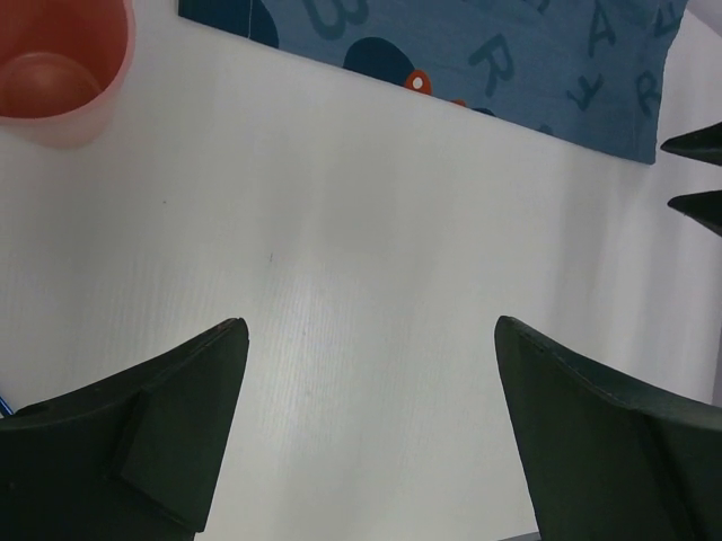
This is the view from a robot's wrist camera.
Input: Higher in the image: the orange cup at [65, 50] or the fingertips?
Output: the orange cup at [65, 50]
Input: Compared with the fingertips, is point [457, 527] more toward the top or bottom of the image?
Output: bottom
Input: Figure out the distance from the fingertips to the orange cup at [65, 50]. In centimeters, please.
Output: 26.9 cm
